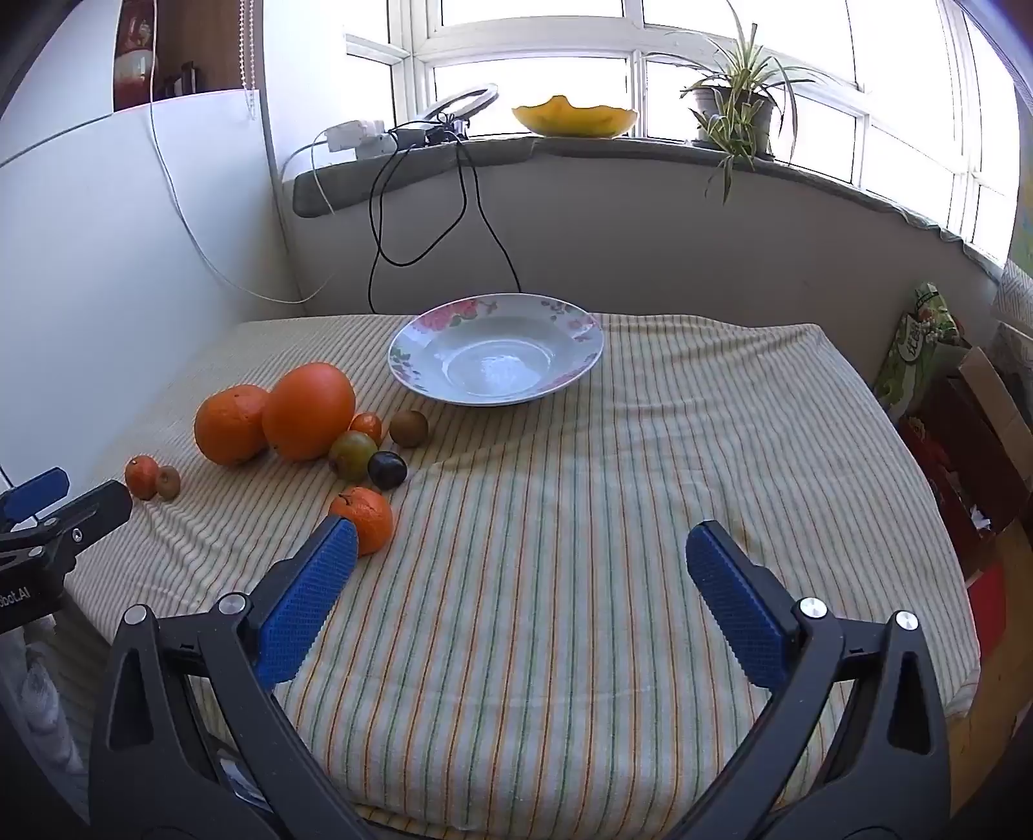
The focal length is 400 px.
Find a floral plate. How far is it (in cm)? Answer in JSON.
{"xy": [489, 348], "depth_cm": 35.8}
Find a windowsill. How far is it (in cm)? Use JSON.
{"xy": [346, 182], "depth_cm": 51.1}
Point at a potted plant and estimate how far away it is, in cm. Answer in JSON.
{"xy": [722, 112], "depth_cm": 33.9}
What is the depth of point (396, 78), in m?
0.885
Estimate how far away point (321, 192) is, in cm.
51.9
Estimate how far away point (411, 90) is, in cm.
92.8
